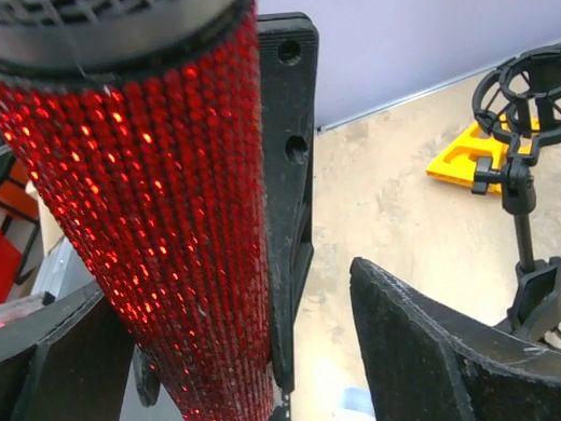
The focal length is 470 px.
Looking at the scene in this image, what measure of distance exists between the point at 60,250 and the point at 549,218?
930 mm

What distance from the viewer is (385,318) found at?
0.115 m

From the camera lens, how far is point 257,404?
0.152 meters

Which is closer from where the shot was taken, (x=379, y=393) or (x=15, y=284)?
(x=379, y=393)

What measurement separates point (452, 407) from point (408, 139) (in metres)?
0.740

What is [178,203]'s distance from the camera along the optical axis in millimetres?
74

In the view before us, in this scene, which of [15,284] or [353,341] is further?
[15,284]

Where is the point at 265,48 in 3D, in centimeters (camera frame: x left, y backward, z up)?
(0.5, -15.9, 5.5)

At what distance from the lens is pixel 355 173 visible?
79.0cm

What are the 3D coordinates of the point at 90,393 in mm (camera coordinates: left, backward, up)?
(35, -83, -33)

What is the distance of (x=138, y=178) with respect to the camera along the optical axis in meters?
0.067

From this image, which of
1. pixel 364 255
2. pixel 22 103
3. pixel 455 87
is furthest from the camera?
pixel 455 87

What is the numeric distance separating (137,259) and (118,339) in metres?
0.030

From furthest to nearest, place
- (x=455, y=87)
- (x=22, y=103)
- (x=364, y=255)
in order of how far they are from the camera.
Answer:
(x=455, y=87) → (x=364, y=255) → (x=22, y=103)

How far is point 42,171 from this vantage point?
0.067m

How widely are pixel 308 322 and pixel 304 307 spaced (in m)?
0.025

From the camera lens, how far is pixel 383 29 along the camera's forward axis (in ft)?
2.636

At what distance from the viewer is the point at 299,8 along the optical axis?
769 millimetres

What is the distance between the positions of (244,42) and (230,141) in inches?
0.58

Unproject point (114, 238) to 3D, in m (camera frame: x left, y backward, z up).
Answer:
(0.028, -0.076, -0.005)

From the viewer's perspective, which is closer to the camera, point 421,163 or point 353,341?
point 353,341

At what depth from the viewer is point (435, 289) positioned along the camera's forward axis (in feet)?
1.994

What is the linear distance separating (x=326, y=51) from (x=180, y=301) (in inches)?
31.57
